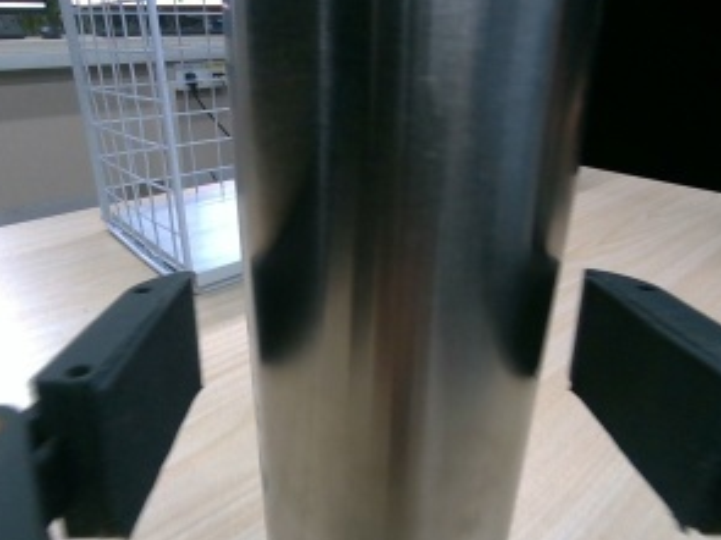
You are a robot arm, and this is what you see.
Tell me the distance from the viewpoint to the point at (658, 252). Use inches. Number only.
16
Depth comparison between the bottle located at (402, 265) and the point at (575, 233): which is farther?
point at (575, 233)
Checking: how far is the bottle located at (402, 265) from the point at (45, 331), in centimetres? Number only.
28
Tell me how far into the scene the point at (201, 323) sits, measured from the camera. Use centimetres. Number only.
30
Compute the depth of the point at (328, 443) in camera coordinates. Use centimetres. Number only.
8
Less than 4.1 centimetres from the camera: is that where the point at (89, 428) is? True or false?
false
